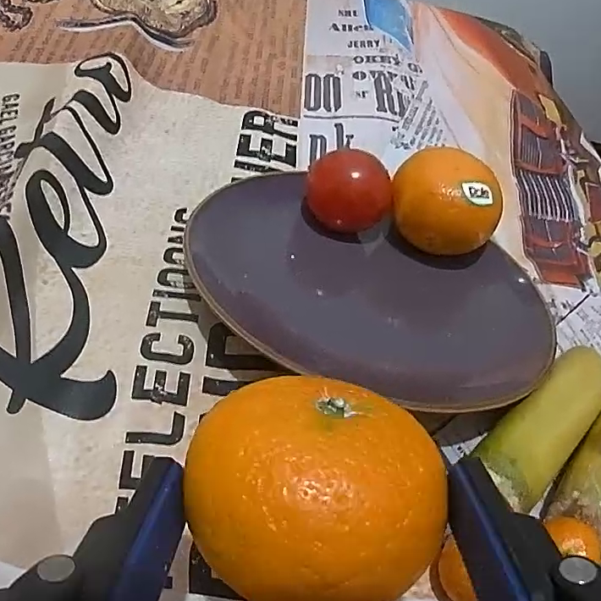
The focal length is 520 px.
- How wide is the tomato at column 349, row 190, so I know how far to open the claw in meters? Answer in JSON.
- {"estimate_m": 0.048}
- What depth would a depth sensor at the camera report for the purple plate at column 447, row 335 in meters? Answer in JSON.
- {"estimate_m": 0.255}
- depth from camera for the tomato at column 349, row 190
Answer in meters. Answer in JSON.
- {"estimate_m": 0.277}
